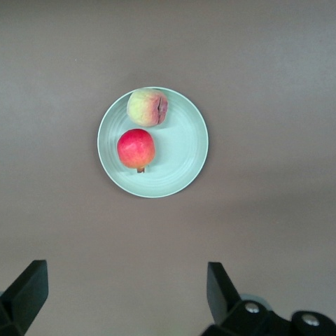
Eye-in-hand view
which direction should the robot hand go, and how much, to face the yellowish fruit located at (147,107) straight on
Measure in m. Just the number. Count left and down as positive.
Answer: -0.014, -0.132
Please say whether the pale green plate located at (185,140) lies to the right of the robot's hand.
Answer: Yes.
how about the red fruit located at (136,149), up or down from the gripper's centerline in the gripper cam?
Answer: up
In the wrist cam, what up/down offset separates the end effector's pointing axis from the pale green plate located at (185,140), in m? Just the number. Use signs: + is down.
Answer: -0.072
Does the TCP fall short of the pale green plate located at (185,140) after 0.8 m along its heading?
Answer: No.
